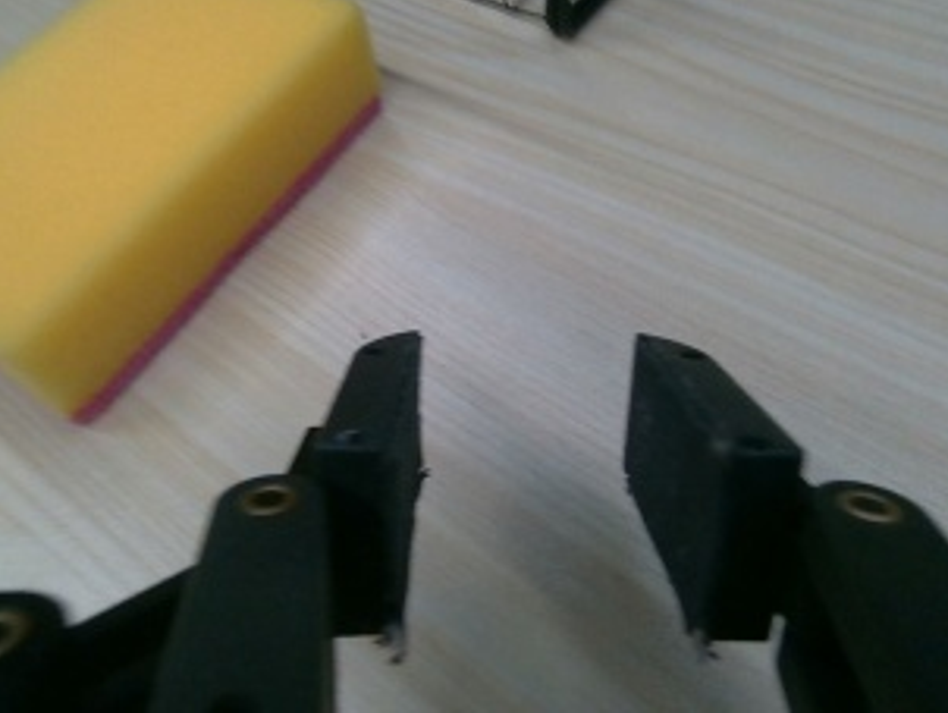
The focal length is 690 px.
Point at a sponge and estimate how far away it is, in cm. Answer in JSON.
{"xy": [58, 215], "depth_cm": 13.7}
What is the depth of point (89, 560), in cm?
13.1
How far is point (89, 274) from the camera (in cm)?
13.2
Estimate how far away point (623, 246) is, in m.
0.153
